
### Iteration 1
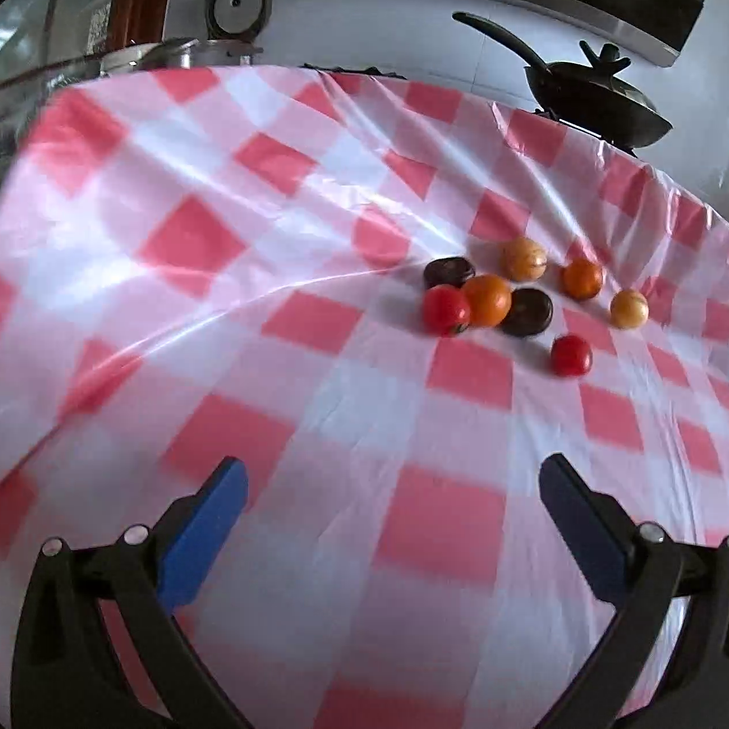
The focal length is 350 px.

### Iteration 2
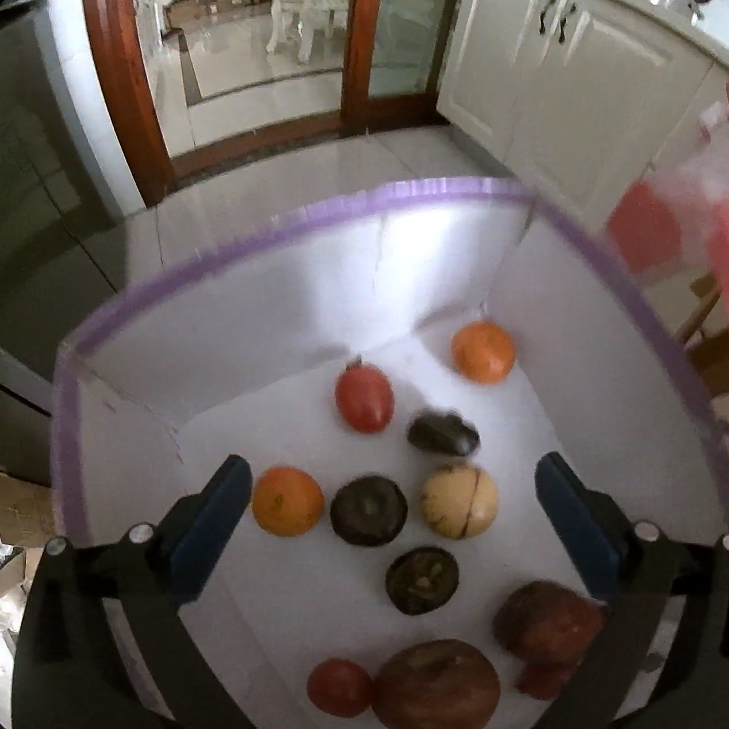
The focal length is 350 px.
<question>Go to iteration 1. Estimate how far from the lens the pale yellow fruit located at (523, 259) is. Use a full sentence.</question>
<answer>The camera is separated from the pale yellow fruit located at (523, 259) by 32.0 cm.</answer>
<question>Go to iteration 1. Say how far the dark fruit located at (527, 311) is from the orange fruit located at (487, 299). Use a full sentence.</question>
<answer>The orange fruit located at (487, 299) lies at a distance from the dark fruit located at (527, 311) of about 4.0 cm.</answer>
